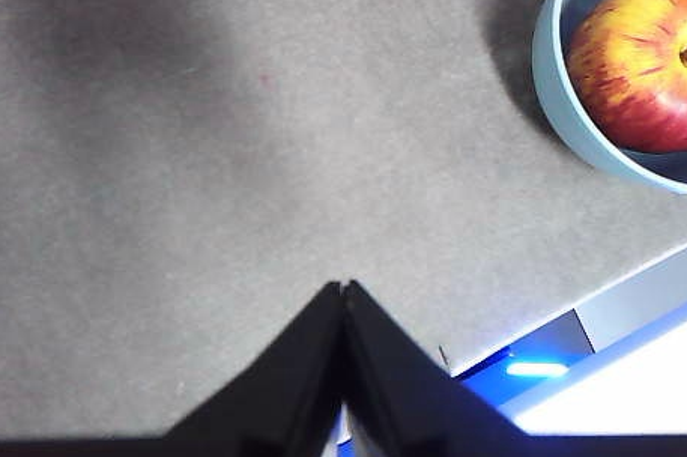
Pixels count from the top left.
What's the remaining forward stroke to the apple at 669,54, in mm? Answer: 160 mm
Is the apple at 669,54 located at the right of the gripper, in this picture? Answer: yes
